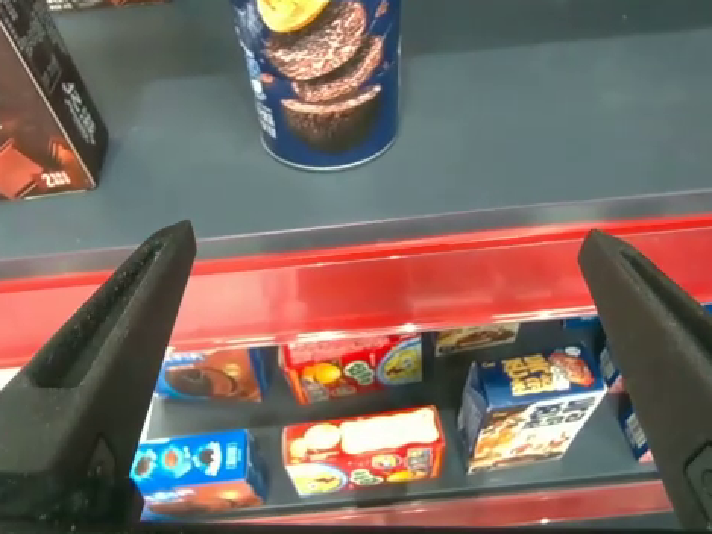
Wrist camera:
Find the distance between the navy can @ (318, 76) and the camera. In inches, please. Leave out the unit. 7.6
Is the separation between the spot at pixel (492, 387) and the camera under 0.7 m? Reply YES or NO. YES
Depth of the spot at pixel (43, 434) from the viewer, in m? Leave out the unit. 0.069
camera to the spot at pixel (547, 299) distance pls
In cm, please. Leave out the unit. 21.5
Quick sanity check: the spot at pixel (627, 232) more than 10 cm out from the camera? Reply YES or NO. YES
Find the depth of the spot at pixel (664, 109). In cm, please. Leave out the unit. 24.7
